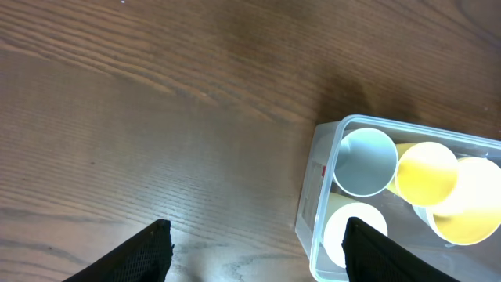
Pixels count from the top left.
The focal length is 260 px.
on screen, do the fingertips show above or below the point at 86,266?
In the photo, the fingertips are above the point at 86,266.
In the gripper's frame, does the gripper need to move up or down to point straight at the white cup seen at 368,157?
In the gripper frame, pointing straight at the white cup seen at 368,157 requires the gripper to move down.
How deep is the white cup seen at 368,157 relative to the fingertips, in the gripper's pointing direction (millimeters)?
Along where the gripper points, the separation between its tips and the white cup seen at 368,157 is 210 mm.
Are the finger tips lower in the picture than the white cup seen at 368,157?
Yes.
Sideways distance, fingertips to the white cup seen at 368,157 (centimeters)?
The side-to-side move that centers the gripper on the white cup seen at 368,157 is 14.7 cm to the right.
